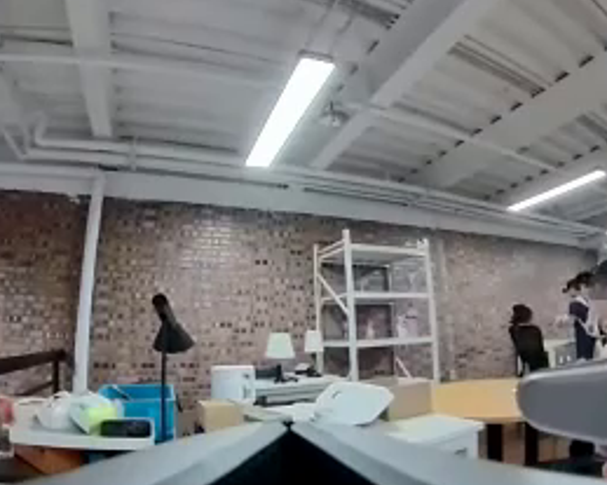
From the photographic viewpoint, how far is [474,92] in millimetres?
2704

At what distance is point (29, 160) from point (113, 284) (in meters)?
1.396

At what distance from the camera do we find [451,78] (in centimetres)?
255.4

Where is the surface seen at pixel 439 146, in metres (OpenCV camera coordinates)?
(1.417, -0.997, 3.526)

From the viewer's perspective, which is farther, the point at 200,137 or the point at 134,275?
the point at 200,137

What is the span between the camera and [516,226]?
196.83 inches

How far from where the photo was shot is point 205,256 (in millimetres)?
3135

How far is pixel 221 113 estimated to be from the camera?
9.406 ft

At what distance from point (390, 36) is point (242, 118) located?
1428 millimetres

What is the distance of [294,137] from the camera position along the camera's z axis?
322.2 centimetres

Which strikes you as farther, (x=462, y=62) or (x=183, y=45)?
(x=462, y=62)

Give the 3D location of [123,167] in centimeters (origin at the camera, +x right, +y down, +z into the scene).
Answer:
(-166.6, -70.9, 300.0)

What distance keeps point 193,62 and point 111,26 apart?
60.3 centimetres

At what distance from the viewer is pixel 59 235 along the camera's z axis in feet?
8.794

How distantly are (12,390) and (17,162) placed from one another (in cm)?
197.8

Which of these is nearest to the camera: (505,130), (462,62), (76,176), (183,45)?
(183,45)

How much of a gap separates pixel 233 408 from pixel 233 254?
2379 mm

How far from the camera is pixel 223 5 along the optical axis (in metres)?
1.846

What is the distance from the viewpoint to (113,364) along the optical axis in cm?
259.2

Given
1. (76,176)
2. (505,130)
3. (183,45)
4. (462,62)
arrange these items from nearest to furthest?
(183,45)
(462,62)
(76,176)
(505,130)

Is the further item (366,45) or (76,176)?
(76,176)

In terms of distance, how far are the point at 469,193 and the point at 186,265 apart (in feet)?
12.566

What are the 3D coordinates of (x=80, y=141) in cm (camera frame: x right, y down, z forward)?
(-174.2, -81.0, 242.4)
